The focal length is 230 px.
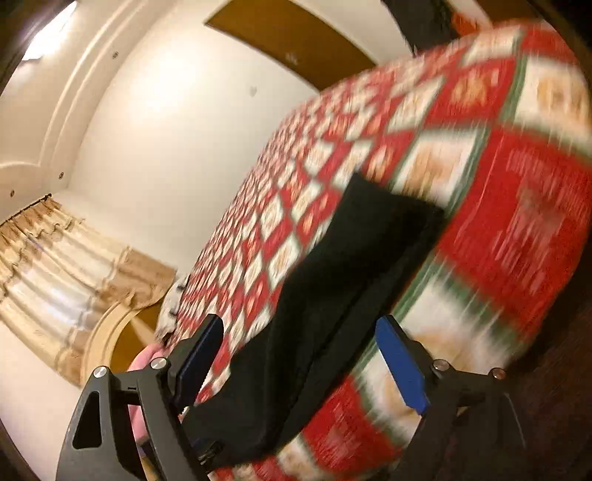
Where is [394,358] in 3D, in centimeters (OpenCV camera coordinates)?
(4.2, 4.5, 8.5)

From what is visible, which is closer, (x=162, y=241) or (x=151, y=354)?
(x=151, y=354)

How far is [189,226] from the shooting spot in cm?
229.4

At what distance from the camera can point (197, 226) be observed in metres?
2.32

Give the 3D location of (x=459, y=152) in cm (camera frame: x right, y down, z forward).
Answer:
(10.9, -6.9, 11.4)

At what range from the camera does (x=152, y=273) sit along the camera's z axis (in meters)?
1.79

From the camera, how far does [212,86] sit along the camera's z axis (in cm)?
175.9

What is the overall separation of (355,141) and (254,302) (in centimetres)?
35.4

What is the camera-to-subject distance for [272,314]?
1.099 ft

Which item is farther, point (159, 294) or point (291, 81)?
point (291, 81)

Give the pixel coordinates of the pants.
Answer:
(333, 296)

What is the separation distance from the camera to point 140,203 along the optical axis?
2036 mm

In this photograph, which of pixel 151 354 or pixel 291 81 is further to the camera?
pixel 291 81

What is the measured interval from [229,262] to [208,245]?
0.82m

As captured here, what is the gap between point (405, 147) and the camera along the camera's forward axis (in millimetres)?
189

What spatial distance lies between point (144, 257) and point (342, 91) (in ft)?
7.12

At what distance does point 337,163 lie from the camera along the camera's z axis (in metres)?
0.40

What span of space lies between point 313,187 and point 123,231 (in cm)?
257.1
